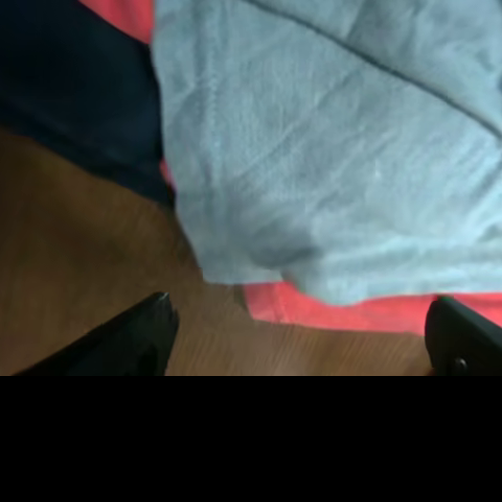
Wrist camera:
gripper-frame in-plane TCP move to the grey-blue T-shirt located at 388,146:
0.032 meters right; 0.033 meters up
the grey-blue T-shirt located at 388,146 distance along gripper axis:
0.048 meters
